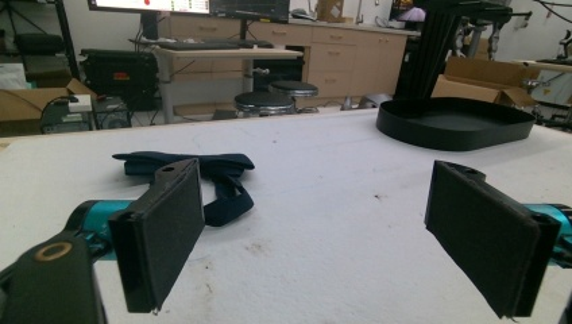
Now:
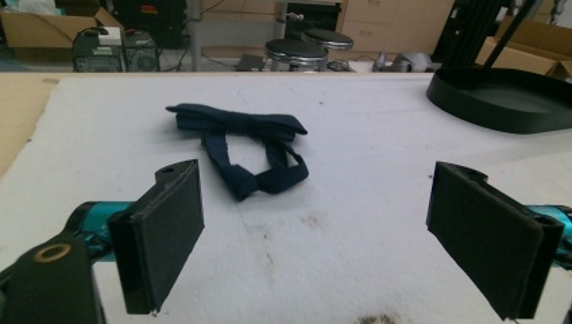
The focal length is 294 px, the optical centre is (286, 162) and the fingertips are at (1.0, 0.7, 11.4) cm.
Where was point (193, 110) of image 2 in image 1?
[141, 155]
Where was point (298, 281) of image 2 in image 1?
[237, 307]
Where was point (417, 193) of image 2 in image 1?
[363, 213]
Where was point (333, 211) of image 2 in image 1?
[278, 236]
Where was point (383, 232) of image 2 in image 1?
[327, 252]
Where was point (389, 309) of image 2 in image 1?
out of view
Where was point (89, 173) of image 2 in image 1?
[28, 225]
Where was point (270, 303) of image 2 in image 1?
out of view
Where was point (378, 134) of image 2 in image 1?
[328, 163]
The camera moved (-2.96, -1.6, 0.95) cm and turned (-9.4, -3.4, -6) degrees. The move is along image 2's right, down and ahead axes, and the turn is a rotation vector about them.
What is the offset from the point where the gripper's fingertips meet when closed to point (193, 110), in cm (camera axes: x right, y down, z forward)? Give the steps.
Same point in image 1: (141, 155)
Lens distortion: small
Corrected for the turn = (141, 155) rotated by (9.4, 3.4, 6) degrees = (163, 93)
Disparity in x = 163 − 193 = -30 px
Pixels from centre = 163 − 286 = -123 px
Depth = (focal length × move right − pixels from centre × move ahead) ÷ disparity = (294 × (-2.96) − (-123) × 0.95) ÷ (-30) = (-870.24 − (-116.85)) ÷ (-30) = -753.39 ÷ (-30) = 25.1 cm
Right of the camera = (x − centre x) × depth ÷ focal length = (193 − 286) × 25.1 ÷ 294 = -7.9 cm
Down from the camera = (y − centre y) × depth ÷ focal length = (110 − 162) × 25.1 ÷ 294 = -4.4 cm
Offset = (right, down, depth) − fingertips = (-7.9, -4.4, 25.1) − (1.0, 0.7, 11.4) = (-8.9, -5.1, 13.7) cm
Between the fingers? no
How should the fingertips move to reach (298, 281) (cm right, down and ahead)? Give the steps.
Same point in image 1: (237, 307)
Lens distortion: small
Corrected for the turn = (237, 307) rotated by (9.4, 3.4, 6) degrees = (246, 246)
Disparity in x = 246 − 298 = -52 px
Pixels from centre = 246 − 286 = -40 px
Depth = (focal length × move right − pixels from centre × move ahead) ÷ disparity = (294 × (-2.96) − (-40) × 0.95) ÷ (-52) = (-870.24 − (-38)) ÷ (-52) = -832.24 ÷ (-52) = 16.0 cm
Right of the camera = (x − centre x) × depth ÷ focal length = (298 − 286) × 16.0 ÷ 294 = 0.7 cm
Down from the camera = (y − centre y) × depth ÷ focal length = (281 − 162) × 16.0 ÷ 294 = 6.5 cm
Offset = (right, down, depth) − fingertips = (0.7, 6.5, 16.0) − (1.0, 0.7, 11.4) = (-0.3, 5.8, 4.6) cm
Between the fingers? no
